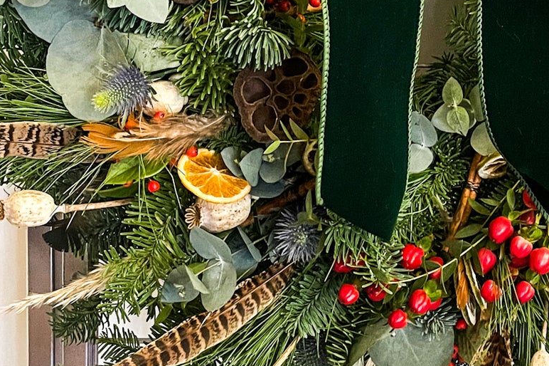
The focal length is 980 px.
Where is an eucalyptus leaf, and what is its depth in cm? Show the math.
Position in the image: (414, 356)
Edges: (369, 352), (449, 357)
Apparent size = √((449 − 369)² + (357 − 352)²) = 80 px
True size ≈ 4.8 cm
Distance from the camera = focal length × true size / apparent size = 980 × 4.8 / 80 = 58.8 cm
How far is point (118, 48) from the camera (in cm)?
55.4
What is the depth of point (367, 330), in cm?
59.6
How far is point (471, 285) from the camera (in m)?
0.584
